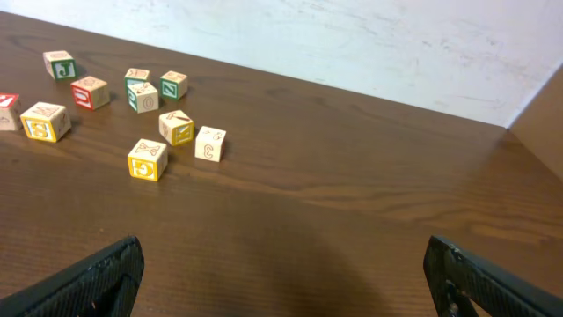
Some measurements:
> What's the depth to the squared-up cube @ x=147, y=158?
Its depth is about 29.1cm.
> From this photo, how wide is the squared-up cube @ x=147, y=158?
Best guess: 4.0cm.
